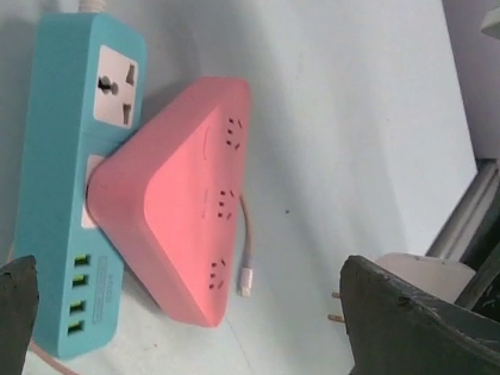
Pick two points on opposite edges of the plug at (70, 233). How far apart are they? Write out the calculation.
Real span: about 15.1 cm
Edge pixels: (57, 357), (94, 14)
Span in pixels = sqrt((94 - 57)^2 + (357 - 14)^2) = 345 px
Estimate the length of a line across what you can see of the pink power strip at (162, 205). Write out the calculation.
Real span: about 11.1 cm
Edge pixels: (154, 299), (173, 100)
Span in pixels = sqrt((173 - 154)^2 + (299 - 100)^2) = 200 px
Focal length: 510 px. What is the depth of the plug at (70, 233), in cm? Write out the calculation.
Distance from the camera = focal length * real span / span in pixels = 510 * 15.1 / 345 = 22.3 cm
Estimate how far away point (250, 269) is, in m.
0.370
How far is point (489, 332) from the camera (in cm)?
8.8
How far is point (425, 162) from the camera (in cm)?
55.4
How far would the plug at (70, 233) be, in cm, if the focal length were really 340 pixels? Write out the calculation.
Distance from the camera = focal length * real span / span in pixels = 340 * 15.1 / 345 = 14.9 cm
